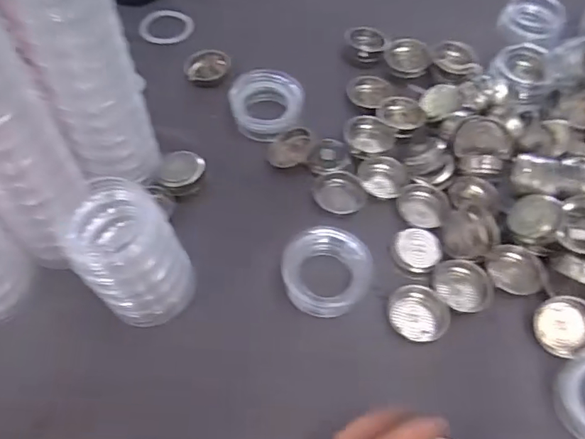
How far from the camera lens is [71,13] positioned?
32.6cm

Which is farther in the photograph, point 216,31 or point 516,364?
point 216,31

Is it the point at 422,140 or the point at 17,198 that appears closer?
the point at 17,198

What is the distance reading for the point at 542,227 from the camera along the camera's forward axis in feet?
1.384

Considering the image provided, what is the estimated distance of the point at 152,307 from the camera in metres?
0.389

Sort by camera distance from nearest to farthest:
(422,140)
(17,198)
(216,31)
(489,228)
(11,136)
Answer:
(11,136), (17,198), (489,228), (422,140), (216,31)

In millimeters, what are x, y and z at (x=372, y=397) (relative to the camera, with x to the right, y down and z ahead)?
(60, 134, 385)

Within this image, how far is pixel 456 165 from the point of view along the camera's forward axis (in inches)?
18.37

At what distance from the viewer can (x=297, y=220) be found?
445 millimetres

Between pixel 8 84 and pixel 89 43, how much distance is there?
6.7 centimetres

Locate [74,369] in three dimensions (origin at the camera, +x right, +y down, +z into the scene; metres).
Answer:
(-0.169, 0.116, 0.392)

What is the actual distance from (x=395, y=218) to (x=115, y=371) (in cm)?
26.3

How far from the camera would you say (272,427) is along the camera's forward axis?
36.9 cm

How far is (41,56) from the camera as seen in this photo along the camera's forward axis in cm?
34.8

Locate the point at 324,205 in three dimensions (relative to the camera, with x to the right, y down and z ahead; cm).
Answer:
(2.8, -1.2, 45.2)

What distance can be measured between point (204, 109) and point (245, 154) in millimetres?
82

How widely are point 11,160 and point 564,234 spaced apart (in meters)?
0.426

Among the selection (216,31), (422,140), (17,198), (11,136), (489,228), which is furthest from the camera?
(216,31)

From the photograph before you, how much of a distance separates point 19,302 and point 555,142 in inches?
18.95

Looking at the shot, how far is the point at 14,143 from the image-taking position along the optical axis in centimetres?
32.4

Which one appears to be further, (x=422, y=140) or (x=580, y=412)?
(x=422, y=140)

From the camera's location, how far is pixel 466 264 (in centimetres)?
42.0

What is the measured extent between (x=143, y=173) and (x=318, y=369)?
230 millimetres
